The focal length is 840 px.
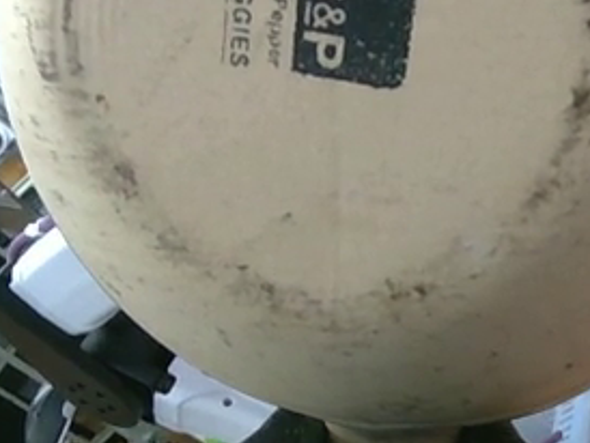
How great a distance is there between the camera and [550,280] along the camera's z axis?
0.075 m

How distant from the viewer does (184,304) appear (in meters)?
0.085

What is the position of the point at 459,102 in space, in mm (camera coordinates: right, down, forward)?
(14, -10, 71)

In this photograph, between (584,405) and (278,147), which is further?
(584,405)

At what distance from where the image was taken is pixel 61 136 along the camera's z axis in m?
0.082

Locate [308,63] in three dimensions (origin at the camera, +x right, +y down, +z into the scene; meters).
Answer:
(0.001, -0.013, 0.073)

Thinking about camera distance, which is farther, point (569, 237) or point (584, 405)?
point (584, 405)

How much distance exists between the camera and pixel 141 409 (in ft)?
1.764

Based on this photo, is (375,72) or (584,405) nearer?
(375,72)

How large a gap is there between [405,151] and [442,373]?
0.076 ft

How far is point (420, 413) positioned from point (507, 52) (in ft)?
0.127

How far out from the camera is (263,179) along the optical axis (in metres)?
0.077

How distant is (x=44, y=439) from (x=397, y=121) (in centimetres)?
76.6

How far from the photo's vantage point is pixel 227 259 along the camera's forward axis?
80 mm

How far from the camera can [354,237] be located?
0.249ft

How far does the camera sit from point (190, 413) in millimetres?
532

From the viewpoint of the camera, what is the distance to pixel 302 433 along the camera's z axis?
0.109 metres

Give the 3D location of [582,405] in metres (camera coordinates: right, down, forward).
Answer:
(0.263, 0.169, 0.732)

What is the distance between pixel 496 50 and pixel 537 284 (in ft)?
0.071
